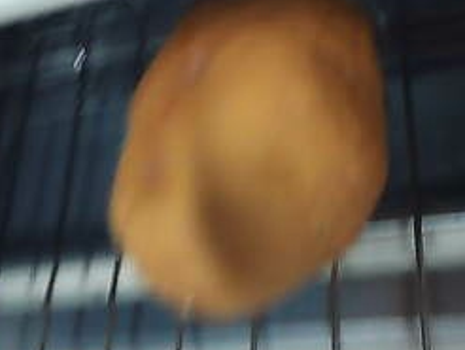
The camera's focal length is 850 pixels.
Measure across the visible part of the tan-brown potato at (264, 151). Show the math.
Real size ≈ 6.3 cm
Edges: (123, 151), (384, 151)
Size in pixels = 384 - 123 = 261 px
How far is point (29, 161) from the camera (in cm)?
36.9
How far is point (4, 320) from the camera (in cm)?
36.3
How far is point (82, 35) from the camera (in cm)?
38.6
